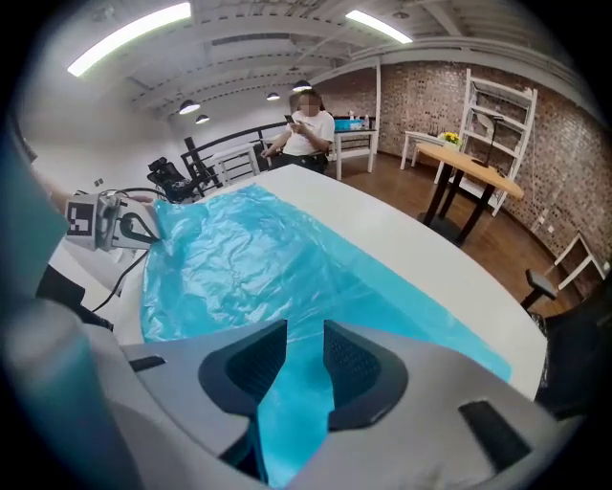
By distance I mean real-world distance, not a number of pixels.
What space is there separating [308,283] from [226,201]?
1.080 feet

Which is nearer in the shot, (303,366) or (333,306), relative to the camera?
(303,366)

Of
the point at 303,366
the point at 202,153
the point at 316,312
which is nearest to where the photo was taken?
the point at 303,366

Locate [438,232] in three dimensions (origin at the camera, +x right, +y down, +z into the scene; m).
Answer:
(1.331, -0.161, 1.162)

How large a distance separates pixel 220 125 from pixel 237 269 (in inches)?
215.43

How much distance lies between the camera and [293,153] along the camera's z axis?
1.275m

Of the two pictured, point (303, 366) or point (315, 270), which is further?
point (315, 270)

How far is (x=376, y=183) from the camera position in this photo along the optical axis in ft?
6.615

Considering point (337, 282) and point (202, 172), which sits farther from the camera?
point (202, 172)

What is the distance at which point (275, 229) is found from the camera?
9.65 inches

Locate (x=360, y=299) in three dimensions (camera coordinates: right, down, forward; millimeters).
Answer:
(56, 55, 144)

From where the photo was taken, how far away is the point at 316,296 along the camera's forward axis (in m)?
0.154

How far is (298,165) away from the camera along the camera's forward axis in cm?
126.2

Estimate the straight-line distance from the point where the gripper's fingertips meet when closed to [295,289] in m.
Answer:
0.057

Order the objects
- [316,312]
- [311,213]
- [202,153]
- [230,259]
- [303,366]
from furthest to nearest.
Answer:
1. [202,153]
2. [311,213]
3. [230,259]
4. [316,312]
5. [303,366]

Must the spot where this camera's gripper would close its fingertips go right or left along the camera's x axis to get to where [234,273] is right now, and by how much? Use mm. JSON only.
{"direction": "left", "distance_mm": 95}

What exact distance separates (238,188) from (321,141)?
1.123m

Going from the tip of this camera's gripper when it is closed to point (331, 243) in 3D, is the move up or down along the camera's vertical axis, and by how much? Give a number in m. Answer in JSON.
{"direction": "up", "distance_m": 0.059}

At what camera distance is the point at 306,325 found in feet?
0.435

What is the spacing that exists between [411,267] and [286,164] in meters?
1.450

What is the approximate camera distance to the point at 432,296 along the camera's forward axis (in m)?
0.129

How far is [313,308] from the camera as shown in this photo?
0.473ft

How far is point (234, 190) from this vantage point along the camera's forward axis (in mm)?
412

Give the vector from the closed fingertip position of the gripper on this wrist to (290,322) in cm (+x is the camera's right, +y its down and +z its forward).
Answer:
(-1.0, 2.3, 3.0)

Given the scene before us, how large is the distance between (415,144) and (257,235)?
3.823 meters

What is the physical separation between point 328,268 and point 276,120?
5826 mm

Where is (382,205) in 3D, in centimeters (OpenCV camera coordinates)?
(14.6, -8.3, 25.7)
